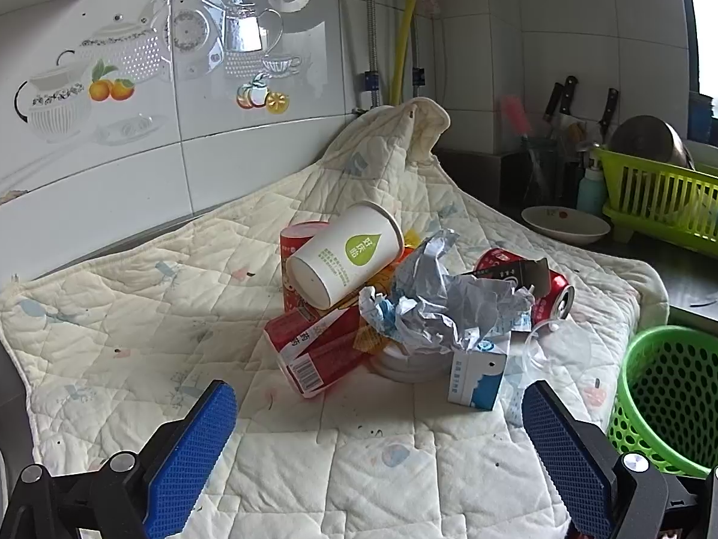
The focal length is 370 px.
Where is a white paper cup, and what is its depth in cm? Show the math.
Pixel: (361, 241)
Edges: (297, 291), (392, 216)
Span in pixels = √((392 − 297)² + (291 − 216)²) = 121 px
True span ≈ 10.2 cm
Depth = focal length × true span / span in pixels = 370 × 10.2 / 121 = 31.2 cm
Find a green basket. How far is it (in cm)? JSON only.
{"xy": [678, 412], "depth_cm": 42.3}
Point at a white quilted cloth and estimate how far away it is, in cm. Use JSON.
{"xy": [374, 526], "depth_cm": 20.3}
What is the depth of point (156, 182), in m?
0.428
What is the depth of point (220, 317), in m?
0.439
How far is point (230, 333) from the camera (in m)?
0.410
